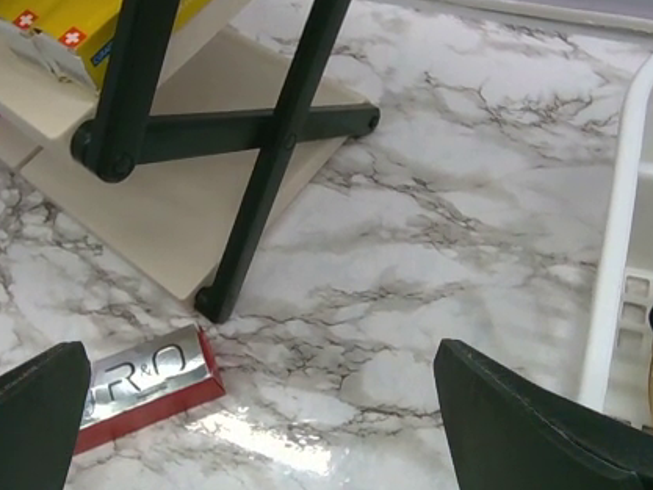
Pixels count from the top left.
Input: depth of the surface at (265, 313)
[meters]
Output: ~0.498 meters
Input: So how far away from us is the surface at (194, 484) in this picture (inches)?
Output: ~17.3 inches
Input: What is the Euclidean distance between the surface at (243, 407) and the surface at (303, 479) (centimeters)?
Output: ~7.0 centimeters
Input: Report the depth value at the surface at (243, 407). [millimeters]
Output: ~463 millimeters
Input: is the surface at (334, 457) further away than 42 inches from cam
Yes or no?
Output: no
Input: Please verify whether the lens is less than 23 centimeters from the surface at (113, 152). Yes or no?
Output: no
